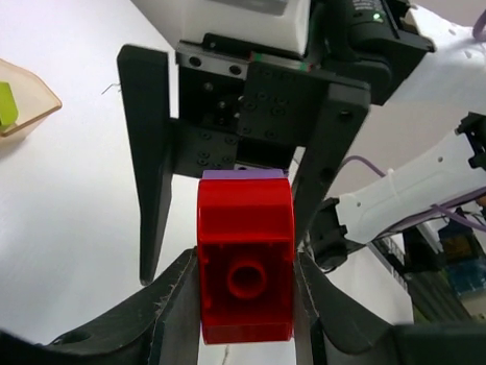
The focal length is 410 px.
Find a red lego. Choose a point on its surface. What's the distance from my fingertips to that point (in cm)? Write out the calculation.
Where the fingertips would meet: pixel (248, 260), depth: about 14.9 cm
Red lego: pixel (245, 213), depth: about 13.4 cm
Ahead = object depth - fingertip depth = 13.4 - 14.9 = -1.5 cm
Right of the fingertips: about 0.0 cm
Down from the fingertips: about -1.7 cm
Total distance = sqrt(ahead^2 + right^2 + down^2) = sqrt((-1.5)^2 + 0.0^2 + (-1.7)^2) = 2.3 cm
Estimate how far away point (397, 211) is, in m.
0.524
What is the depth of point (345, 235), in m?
0.559
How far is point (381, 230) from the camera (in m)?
0.554
